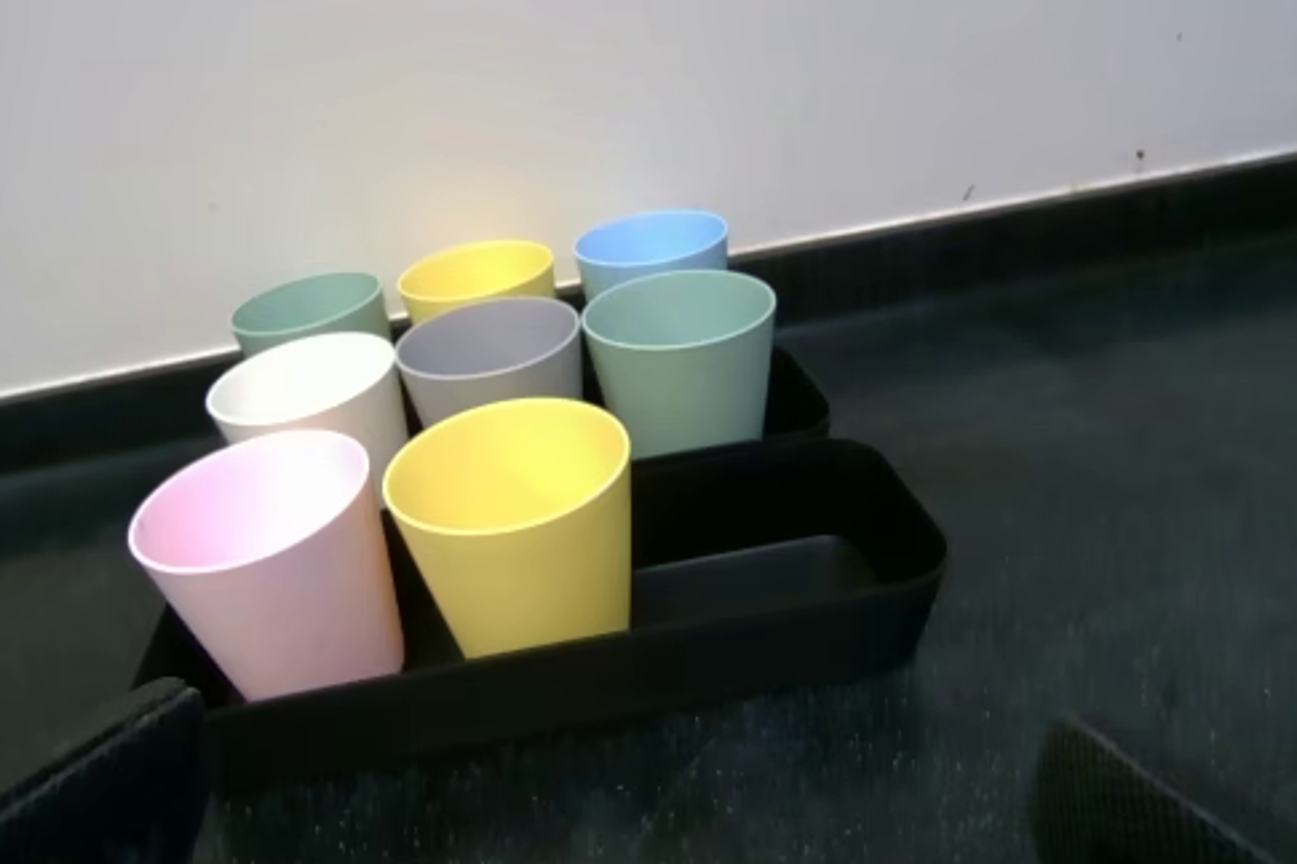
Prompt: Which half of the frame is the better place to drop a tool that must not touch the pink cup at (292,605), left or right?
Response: Right

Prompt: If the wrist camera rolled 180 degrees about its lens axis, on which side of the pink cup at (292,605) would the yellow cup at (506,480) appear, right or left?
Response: Left

